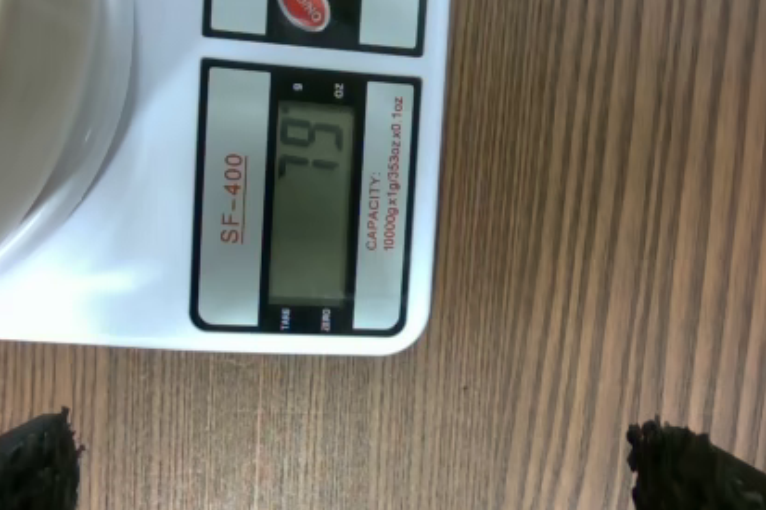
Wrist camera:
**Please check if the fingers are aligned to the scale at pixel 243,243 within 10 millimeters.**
nope

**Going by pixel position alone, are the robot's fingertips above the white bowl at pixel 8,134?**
nope

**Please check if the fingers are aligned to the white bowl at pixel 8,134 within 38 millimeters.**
nope

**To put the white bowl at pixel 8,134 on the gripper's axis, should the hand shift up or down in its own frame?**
up

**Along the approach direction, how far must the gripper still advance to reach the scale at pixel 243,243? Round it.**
7 centimeters

